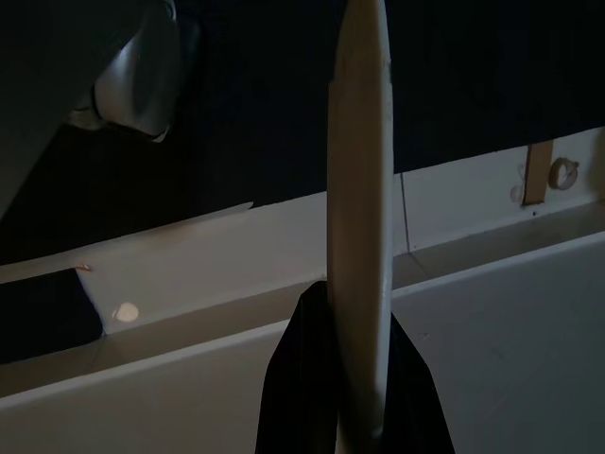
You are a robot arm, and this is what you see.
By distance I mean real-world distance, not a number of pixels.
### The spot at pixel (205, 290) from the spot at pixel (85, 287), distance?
about 18.8 centimeters

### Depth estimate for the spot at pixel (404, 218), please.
about 63.2 centimeters

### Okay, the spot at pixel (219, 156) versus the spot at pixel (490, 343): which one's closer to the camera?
the spot at pixel (490, 343)

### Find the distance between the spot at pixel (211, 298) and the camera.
about 63.9 centimeters

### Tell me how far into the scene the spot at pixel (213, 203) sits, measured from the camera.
about 57.6 centimeters

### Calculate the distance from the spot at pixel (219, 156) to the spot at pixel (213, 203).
about 7.3 centimeters

